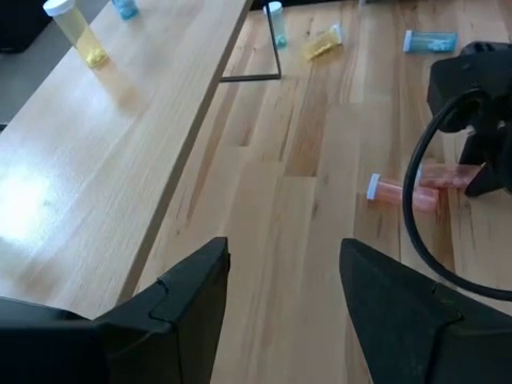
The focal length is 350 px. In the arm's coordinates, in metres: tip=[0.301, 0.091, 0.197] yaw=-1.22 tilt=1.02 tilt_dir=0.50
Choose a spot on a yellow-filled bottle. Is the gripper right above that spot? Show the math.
Yellow-filled bottle: at (88, 51)
Where the gripper would land: (336, 375)
Gap right in the picture: about -0.194 m
Gap up in the picture: about 0.268 m
Picture right, in the arm's axes = (cos(yaw), sin(yaw)) = (cos(-1.22), sin(-1.22)) = (0.344, -0.939)
Picture up, in the arm's axes = (-sin(yaw), cos(yaw)) = (0.939, 0.344)
Move = gap right * picture right + gap up * picture up = -0.194 * (0.344, -0.939) + 0.268 * (0.939, 0.344) = (0.185, 0.274) m
New position = tip + move = (0.301, 0.091) + (0.185, 0.274) = (0.486, 0.365) m
Distance to move = sqrt(0.185^2 + 0.274^2) = 0.331 m
Lined up (within 0.02 m)? 0.331 >= 0.02, so no
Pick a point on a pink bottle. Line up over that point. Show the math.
Pink bottle: at (383, 188)
Where the gripper would land: (336, 375)
Gap right in the picture: about 0.071 m
Gap up in the picture: about 0.169 m
Picture right, in the arm's axes = (cos(yaw), sin(yaw)) = (cos(-1.22), sin(-1.22)) = (0.344, -0.939)
Picture up, in the arm's axes = (-sin(yaw), cos(yaw)) = (0.939, 0.344)
Move = gap right * picture right + gap up * picture up = 0.071 * (0.344, -0.939) + 0.169 * (0.939, 0.344) = (0.183, -0.009) m
New position = tip + move = (0.301, 0.091) + (0.183, -0.009) = (0.484, 0.082) m
Distance to move = sqrt(0.183^2 + (-0.009)^2) = 0.183 m
Lined up before the move (within 0.02 m)? 0.183 >= 0.02, so no
